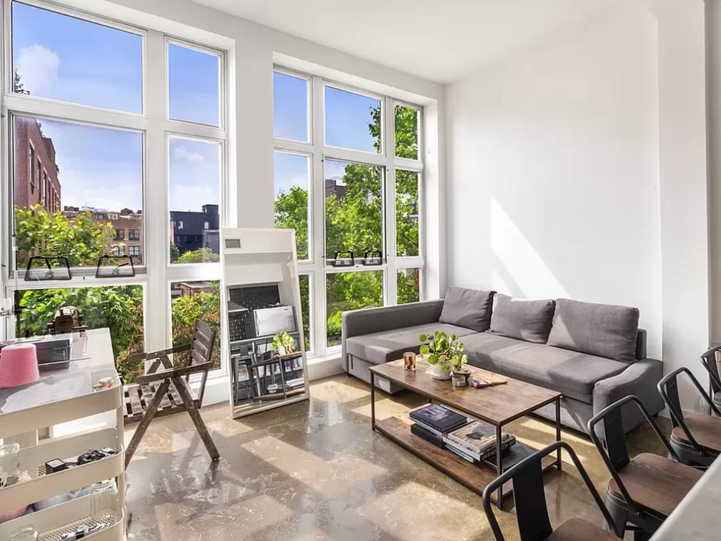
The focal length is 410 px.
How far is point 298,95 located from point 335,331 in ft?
9.00

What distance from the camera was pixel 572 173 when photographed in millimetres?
4083

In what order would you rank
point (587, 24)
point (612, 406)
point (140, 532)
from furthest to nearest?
point (587, 24), point (140, 532), point (612, 406)

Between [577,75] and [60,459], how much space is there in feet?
16.4

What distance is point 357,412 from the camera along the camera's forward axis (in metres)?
3.60

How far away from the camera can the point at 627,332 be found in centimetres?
334

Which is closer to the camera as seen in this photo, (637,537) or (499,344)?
(637,537)

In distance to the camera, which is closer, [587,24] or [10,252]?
[10,252]

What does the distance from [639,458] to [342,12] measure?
4.02 m

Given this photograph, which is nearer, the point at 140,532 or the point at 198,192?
the point at 140,532

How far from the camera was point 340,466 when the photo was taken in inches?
107

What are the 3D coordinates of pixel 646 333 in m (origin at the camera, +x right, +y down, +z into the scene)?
(2.52, 0.56, 3.49)

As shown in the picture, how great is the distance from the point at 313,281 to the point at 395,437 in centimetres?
217

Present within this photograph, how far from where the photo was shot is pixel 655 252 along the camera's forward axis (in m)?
3.47

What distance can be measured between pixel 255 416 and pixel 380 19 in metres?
3.83

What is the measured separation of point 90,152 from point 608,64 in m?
4.70

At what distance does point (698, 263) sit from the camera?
314 cm

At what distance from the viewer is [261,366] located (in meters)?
3.74

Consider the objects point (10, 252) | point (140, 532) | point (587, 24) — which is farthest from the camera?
point (587, 24)

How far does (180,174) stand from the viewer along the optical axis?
153 inches

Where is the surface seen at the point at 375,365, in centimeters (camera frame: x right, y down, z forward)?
(15, 94, 398)

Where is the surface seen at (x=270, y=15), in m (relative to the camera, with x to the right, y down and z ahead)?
(-0.84, -2.39, 3.83)

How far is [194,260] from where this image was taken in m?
3.91
